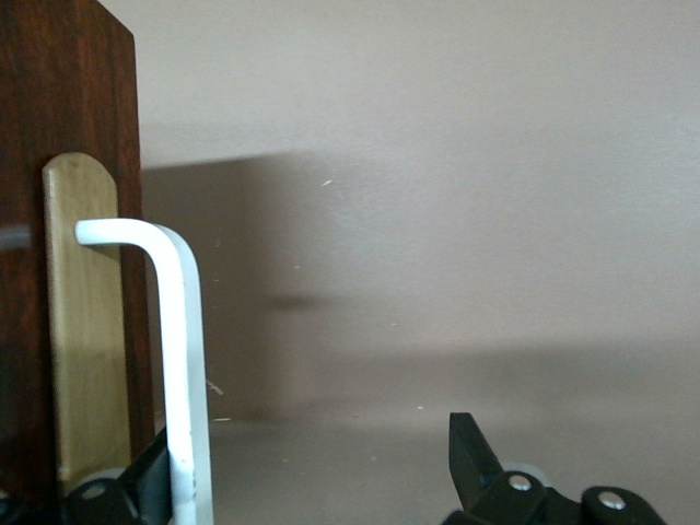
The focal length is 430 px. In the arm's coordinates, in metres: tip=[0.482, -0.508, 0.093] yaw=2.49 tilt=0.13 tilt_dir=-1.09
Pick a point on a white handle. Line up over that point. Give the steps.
White handle: at (181, 350)
Where the gripper would land: (356, 361)
Error right in the image ≈ -0.034 m
Error up in the image ≈ 0.041 m
Image right, in the arm's axes = (cos(yaw), sin(yaw)) = (cos(2.49), sin(2.49)) = (-0.795, 0.606)
Image up, in the arm's axes = (-sin(yaw), cos(yaw)) = (-0.606, -0.795)
Move = error right × image right + error up × image up = -0.034 × (-0.795, 0.606) + 0.041 × (-0.606, -0.795) = (0.002, -0.053) m
New position = tip + move = (0.482, -0.508) + (0.002, -0.053) = (0.484, -0.561) m
Distance to move = √(0.002² + (-0.053)²) = 0.053 m
Lined up before moving (within 0.02 m)? 0.053 ≥ 0.02, so no
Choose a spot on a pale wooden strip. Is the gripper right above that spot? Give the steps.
Pale wooden strip: at (82, 328)
Where the gripper would land: (356, 361)
Error right in the image ≈ -0.068 m
Error up in the image ≈ 0.046 m
Image right, in the arm's axes = (cos(yaw), sin(yaw)) = (cos(2.49), sin(2.49)) = (-0.795, 0.606)
Image up, in the arm's axes = (-sin(yaw), cos(yaw)) = (-0.606, -0.795)
Move = error right × image right + error up × image up = -0.068 × (-0.795, 0.606) + 0.046 × (-0.606, -0.795) = (0.026, -0.078) m
New position = tip + move = (0.482, -0.508) + (0.026, -0.078) = (0.508, -0.586) m
Distance to move = √(0.026² + (-0.078)²) = 0.082 m
Lined up (within 0.02 m)? 0.082 ≥ 0.02, so no
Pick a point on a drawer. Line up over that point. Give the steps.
Drawer: at (66, 219)
Where the gripper would land: (356, 361)
Error right in the image ≈ -0.072 m
Error up in the image ≈ 0.080 m
Image right, in the arm's axes = (cos(yaw), sin(yaw)) = (cos(2.49), sin(2.49)) = (-0.795, 0.606)
Image up, in the arm's axes = (-sin(yaw), cos(yaw)) = (-0.606, -0.795)
Move = error right × image right + error up × image up = -0.072 × (-0.795, 0.606) + 0.080 × (-0.606, -0.795) = (0.009, -0.107) m
New position = tip + move = (0.482, -0.508) + (0.009, -0.107) = (0.491, -0.615) m
Distance to move = √(0.009² + (-0.107)²) = 0.107 m
Lined up before moving (within 0.02 m)? 0.107 ≥ 0.02, so no
